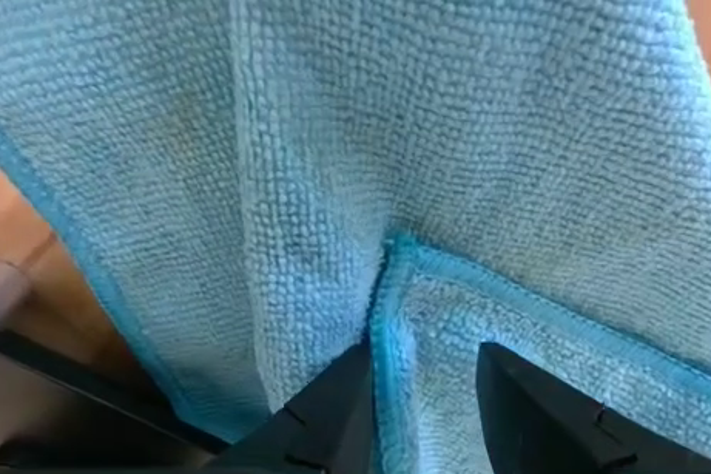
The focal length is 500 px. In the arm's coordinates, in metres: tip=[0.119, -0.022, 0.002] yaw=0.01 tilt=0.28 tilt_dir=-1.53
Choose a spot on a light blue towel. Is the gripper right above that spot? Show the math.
Light blue towel: at (420, 294)
Where the gripper would land: (419, 362)
Error right in the picture ≈ -0.001 m
Error up in the picture ≈ 0.014 m
Picture right, in the arm's axes = (cos(yaw), sin(yaw)) = (cos(0.01), sin(0.01)) = (1.000, 0.010)
Picture up, in the arm's axes = (-sin(yaw), cos(yaw)) = (-0.010, 1.000)
Move = error right · picture right + error up · picture up = -0.001 · (1.000, 0.010) + 0.014 · (-0.010, 1.000) = (-0.001, 0.014) m
Goal = tip + move = (0.119, -0.022) + (-0.001, 0.014) = (0.118, -0.008) m
Distance to move = √((-0.001)² + 0.014²) = 0.014 m
Lined up (within 0.02 m)? 0.014 < 0.02, so yes
